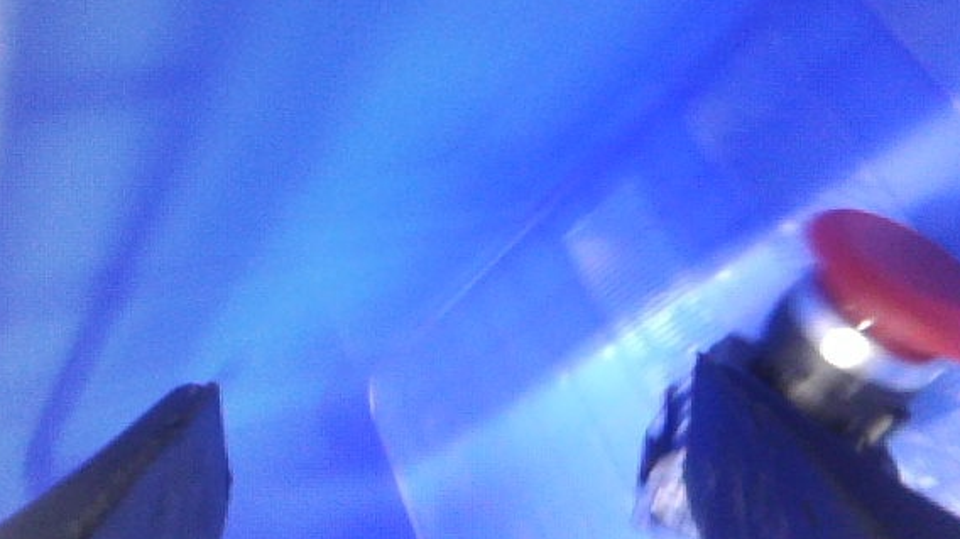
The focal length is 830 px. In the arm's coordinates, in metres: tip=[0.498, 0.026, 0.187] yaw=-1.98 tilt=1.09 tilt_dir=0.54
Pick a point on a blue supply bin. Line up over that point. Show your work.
Blue supply bin: at (447, 124)
Spot straight below the gripper: (857, 409)
Offset right in the image ≈ -0.045 m
Offset up in the image ≈ 0.062 m
Image right, in the arm's axes = (cos(yaw), sin(yaw)) = (cos(-1.98), sin(-1.98)) = (-0.398, -0.917)
Image up, in the arm's axes = (-sin(yaw), cos(yaw)) = (0.917, -0.398)
Move = offset right × image right + offset up × image up = -0.045 × (-0.398, -0.917) + 0.062 × (0.917, -0.398) = (0.075, 0.017) m
New position = tip + move = (0.498, 0.026) + (0.075, 0.017) = (0.573, 0.043) m
Length of the move = √(0.075² + 0.017²) = 0.077 m
Lined up to begin with (within 0.02 m)? 0.077 ≥ 0.02, so no
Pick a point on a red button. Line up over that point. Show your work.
Red button: at (886, 276)
Spot straight below the gripper: (857, 409)
Offset right in the image ≈ 0.013 m
Offset up in the image ≈ 0.025 m
Image right, in the arm's axes = (cos(yaw), sin(yaw)) = (cos(-1.98), sin(-1.98)) = (-0.398, -0.917)
Image up, in the arm's axes = (-sin(yaw), cos(yaw)) = (0.917, -0.398)
Move = offset right × image right + offset up × image up = 0.013 × (-0.398, -0.917) + 0.025 × (0.917, -0.398) = (0.018, -0.022) m
New position = tip + move = (0.498, 0.026) + (0.018, -0.022) = (0.516, 0.004) m
Length of the move = √(0.018² + (-0.022)²) = 0.028 m
Lined up to begin with (within 0.02 m)? 0.028 ≥ 0.02, so no
